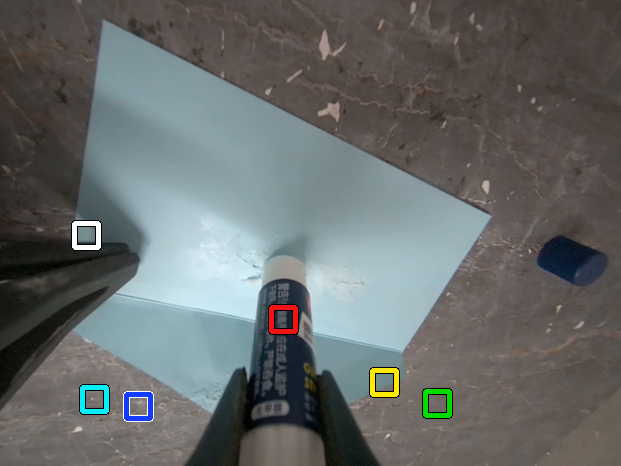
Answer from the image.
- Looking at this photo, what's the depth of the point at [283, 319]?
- Approximately 0.102 meters.
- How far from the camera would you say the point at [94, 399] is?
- Approximately 0.147 meters.
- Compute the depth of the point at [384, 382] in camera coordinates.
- Approximately 0.217 meters.
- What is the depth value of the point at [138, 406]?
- Approximately 0.158 meters.
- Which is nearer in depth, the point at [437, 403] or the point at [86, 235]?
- The point at [86, 235].
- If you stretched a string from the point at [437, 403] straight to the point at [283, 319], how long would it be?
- Approximately 0.236 meters.
